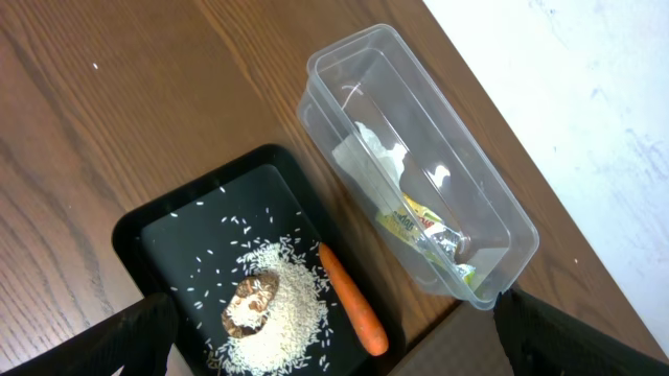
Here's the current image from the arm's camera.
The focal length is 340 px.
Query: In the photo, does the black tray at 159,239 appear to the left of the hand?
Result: Yep
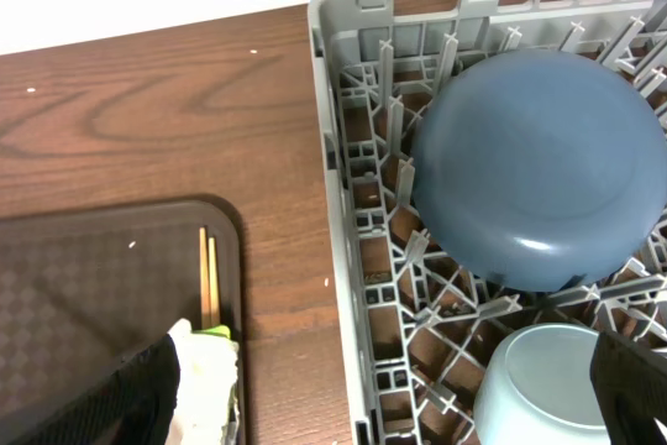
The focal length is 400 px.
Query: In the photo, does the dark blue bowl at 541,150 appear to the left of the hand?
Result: Nope
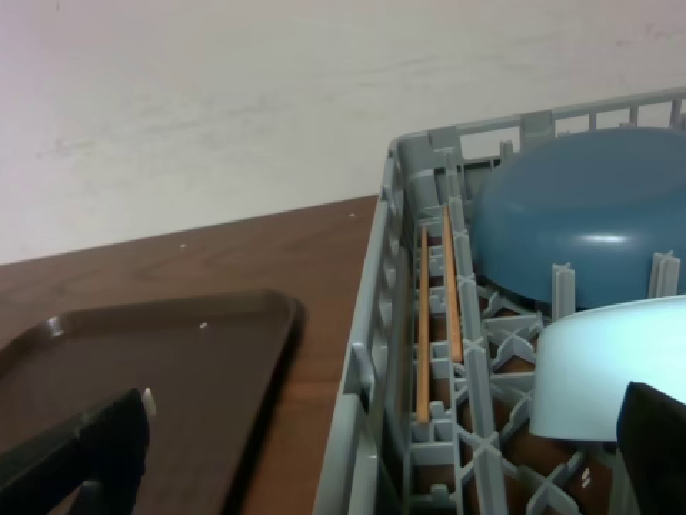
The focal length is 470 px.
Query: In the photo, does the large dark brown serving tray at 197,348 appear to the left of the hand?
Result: Yep
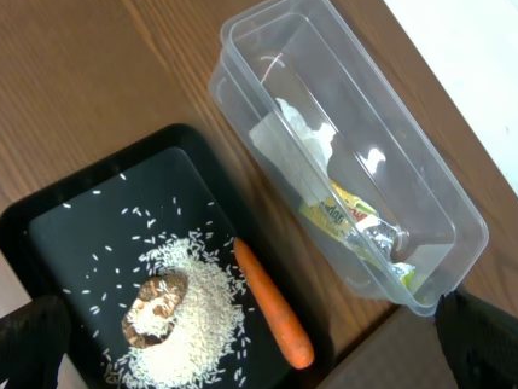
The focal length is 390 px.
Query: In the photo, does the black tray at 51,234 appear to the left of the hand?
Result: Yep
